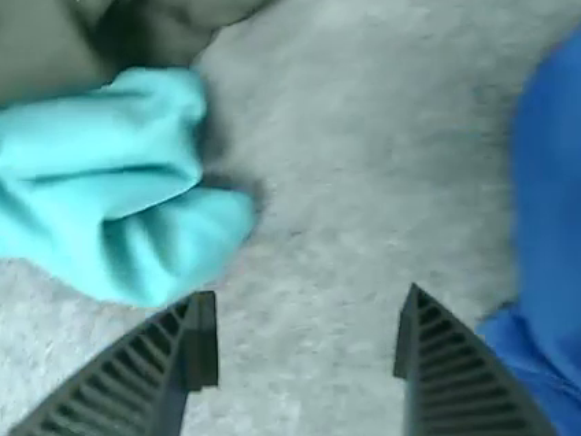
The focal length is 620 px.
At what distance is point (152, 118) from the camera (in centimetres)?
24.5

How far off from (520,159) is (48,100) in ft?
0.61

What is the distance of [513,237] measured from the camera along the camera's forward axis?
26.8cm

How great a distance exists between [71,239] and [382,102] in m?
0.14

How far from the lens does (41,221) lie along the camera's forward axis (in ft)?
0.81

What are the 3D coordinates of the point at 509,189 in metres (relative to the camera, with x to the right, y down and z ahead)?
(0.092, -0.012, 0.267)

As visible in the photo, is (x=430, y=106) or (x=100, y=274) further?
(x=430, y=106)

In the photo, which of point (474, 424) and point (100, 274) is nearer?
point (474, 424)

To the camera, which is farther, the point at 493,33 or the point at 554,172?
the point at 493,33

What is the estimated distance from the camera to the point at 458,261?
0.27 metres

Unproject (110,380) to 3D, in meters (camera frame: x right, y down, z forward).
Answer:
(-0.029, 0.026, 0.100)

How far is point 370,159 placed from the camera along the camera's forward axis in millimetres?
270

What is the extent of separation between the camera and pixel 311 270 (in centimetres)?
27.2

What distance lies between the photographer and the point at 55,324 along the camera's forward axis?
28.2 cm

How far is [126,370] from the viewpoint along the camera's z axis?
10.2 cm

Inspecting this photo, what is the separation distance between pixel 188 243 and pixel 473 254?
120mm

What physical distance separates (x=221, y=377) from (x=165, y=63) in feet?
0.46
